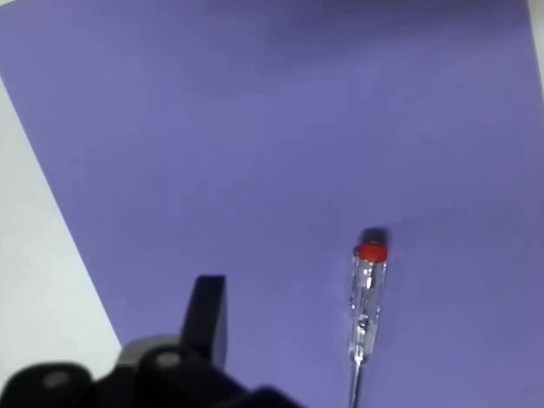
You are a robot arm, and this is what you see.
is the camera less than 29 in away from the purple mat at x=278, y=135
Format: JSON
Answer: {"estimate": true}
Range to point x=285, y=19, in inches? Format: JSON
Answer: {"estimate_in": 12.3}
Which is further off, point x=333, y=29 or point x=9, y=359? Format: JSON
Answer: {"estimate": "point x=9, y=359"}
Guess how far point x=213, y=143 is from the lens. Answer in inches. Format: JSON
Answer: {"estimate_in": 13.1}
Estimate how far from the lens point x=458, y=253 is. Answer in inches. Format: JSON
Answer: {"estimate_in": 13.7}
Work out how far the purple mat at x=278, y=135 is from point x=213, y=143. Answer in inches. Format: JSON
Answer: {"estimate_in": 1.4}
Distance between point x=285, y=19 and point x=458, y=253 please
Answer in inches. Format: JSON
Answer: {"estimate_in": 6.2}
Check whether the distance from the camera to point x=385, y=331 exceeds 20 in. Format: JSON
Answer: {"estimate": false}
